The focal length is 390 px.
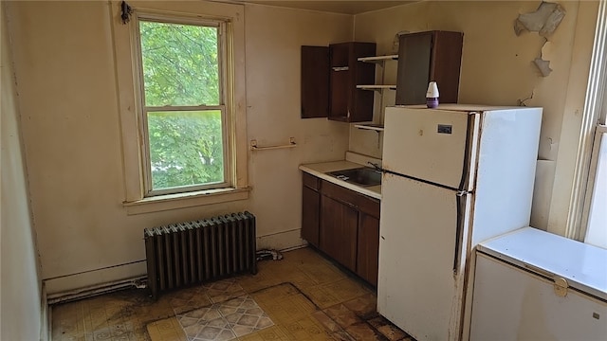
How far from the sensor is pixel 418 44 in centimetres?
287

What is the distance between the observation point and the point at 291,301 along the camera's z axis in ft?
9.96

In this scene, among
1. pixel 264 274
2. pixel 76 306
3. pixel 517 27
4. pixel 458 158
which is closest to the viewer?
pixel 458 158

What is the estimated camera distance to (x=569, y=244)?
7.16 ft

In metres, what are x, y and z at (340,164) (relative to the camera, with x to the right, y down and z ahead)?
(0.37, -0.06, 3.94)

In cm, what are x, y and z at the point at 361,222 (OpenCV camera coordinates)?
(46, 41, 312)

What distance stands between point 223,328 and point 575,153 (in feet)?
8.08

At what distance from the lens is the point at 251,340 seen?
258 centimetres

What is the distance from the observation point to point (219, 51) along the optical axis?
11.0 feet

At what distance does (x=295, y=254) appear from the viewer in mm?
3883

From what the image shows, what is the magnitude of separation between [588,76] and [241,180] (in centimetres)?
262

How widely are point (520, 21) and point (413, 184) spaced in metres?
1.23

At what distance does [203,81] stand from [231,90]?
9.7 inches

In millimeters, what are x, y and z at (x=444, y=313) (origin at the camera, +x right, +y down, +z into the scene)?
(824, 836, 2309)

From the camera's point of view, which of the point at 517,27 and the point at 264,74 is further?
the point at 264,74

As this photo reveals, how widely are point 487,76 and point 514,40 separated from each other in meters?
0.27

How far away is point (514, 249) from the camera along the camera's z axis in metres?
2.12

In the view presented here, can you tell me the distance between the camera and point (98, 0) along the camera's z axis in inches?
109

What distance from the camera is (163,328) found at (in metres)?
2.70

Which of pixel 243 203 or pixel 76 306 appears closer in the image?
pixel 76 306

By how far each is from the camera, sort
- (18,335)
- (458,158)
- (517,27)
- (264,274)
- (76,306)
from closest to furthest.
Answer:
(18,335) → (458,158) → (517,27) → (76,306) → (264,274)

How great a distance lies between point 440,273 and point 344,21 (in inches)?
102

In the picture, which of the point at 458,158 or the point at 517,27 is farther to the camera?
the point at 517,27
